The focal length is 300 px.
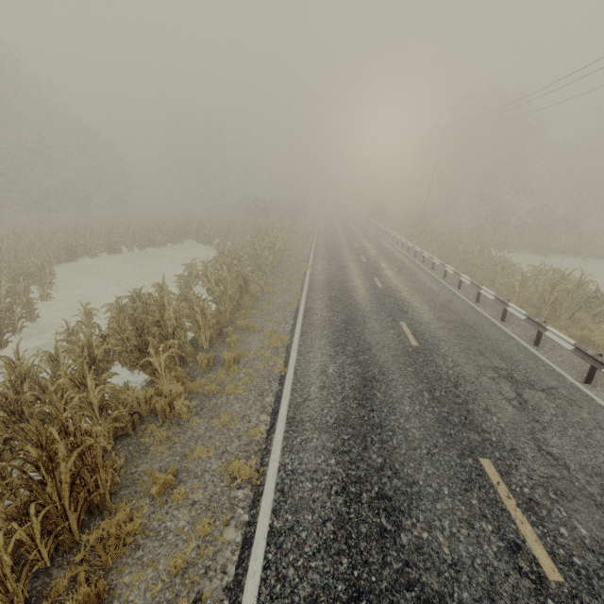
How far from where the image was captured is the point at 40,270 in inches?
587

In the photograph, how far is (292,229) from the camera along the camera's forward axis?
1265 inches

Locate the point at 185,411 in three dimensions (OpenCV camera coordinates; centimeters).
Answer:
(-245, 231, 634)

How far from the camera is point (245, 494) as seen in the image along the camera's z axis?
4828 millimetres

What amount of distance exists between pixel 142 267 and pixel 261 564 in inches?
855

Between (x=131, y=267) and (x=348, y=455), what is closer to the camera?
(x=348, y=455)

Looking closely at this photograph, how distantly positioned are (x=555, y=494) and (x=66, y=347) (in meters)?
9.78

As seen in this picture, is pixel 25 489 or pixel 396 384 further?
pixel 396 384

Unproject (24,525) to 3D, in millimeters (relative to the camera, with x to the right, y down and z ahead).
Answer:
(-3320, 2666, 3607)

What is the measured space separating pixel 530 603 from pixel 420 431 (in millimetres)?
2602

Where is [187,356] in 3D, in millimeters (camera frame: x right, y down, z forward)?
(-3263, 1544, 8594)

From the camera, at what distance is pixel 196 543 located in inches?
163

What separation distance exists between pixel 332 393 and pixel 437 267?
16.0 meters

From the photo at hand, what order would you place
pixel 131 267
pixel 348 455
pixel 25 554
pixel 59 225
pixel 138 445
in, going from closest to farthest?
pixel 25 554, pixel 348 455, pixel 138 445, pixel 131 267, pixel 59 225

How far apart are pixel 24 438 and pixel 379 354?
7663 mm

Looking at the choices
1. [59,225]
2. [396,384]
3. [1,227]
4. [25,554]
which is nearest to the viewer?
[25,554]

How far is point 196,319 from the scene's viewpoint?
360 inches

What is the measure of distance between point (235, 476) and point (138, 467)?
1743 millimetres

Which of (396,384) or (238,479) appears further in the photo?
(396,384)

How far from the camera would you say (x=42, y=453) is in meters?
3.83

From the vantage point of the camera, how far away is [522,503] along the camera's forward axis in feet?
14.8

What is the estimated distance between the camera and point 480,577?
11.9ft
